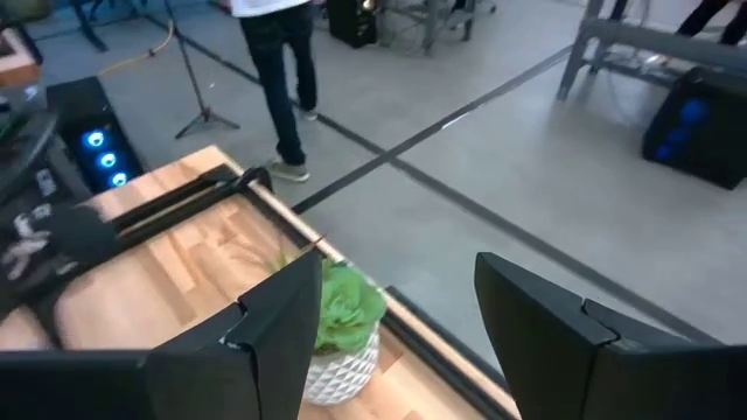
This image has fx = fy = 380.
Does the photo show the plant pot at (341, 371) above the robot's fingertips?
no
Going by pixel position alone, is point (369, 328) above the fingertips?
no
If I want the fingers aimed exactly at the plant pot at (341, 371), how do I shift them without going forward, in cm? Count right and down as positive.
-4.3, +24.8
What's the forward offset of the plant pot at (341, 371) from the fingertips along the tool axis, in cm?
22.2
